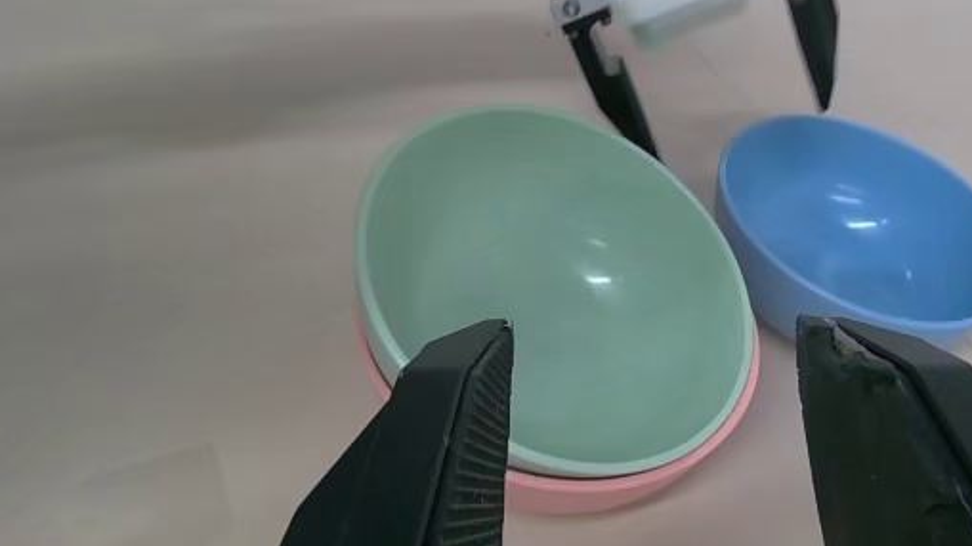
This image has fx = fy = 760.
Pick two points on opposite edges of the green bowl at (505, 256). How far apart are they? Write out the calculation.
Real size ≈ 12.8 cm
Endpoints: (379, 166), (727, 415)
Size in the image = √((727 - 379)² + (415 - 166)²) = 428 px
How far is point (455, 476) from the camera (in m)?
0.067
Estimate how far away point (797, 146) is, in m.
0.361
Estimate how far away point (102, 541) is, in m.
0.220
